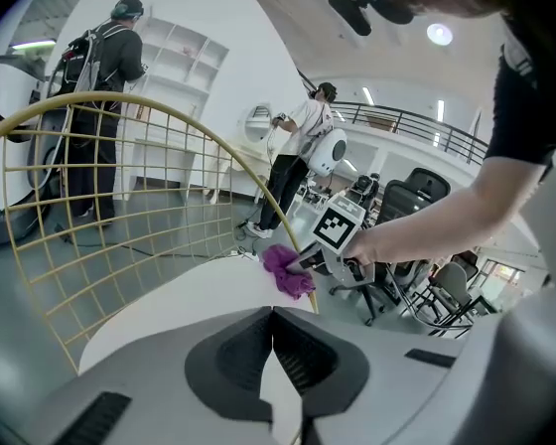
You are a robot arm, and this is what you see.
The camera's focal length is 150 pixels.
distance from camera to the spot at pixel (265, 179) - 2149mm
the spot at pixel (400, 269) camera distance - 874mm
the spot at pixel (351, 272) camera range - 247mm
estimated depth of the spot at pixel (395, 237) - 206mm
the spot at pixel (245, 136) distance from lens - 2033mm
